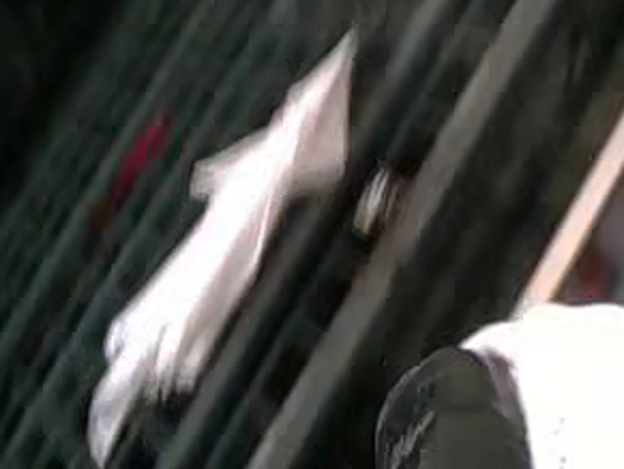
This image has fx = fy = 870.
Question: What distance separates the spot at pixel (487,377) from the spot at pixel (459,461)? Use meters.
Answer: about 0.016 m

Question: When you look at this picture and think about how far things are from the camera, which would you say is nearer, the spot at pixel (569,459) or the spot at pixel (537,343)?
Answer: the spot at pixel (569,459)

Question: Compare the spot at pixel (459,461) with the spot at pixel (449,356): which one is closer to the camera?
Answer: the spot at pixel (459,461)

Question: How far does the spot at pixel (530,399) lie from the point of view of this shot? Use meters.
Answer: about 0.076 m

